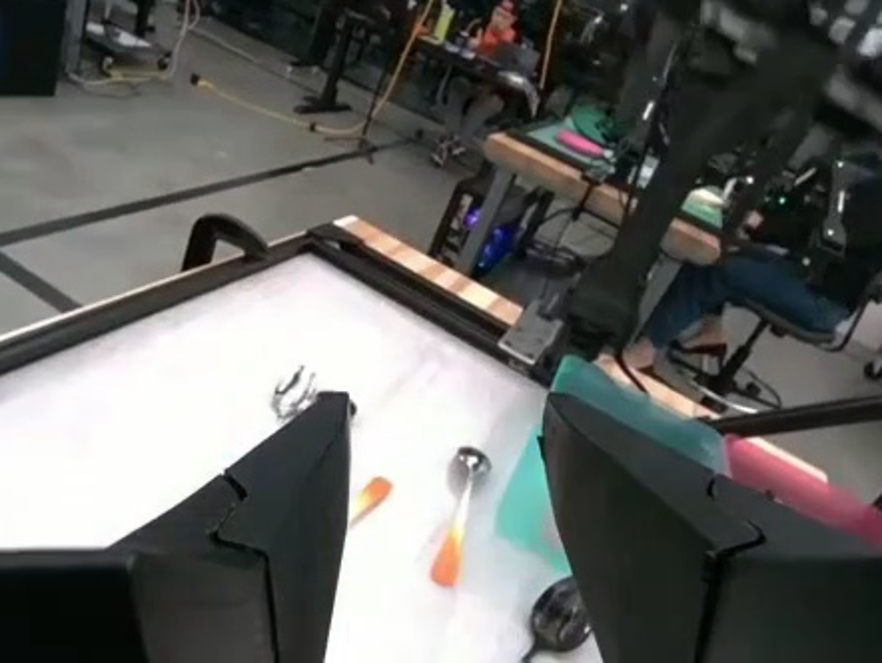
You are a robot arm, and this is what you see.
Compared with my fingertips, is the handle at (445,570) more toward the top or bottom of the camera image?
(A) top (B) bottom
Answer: B
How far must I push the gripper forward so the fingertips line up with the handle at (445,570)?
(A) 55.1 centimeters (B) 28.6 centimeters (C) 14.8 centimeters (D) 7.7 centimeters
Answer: B
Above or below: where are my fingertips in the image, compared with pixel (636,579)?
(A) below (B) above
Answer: B
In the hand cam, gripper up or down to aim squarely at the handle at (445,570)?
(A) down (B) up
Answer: A
